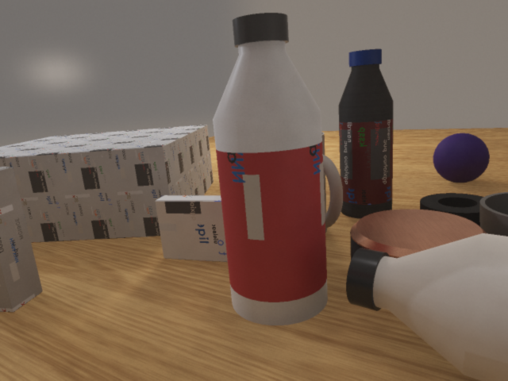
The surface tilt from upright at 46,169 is 0°.
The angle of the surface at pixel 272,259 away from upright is 0°.
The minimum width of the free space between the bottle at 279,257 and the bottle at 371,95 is 5.2 in.
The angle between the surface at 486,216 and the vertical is 4°.
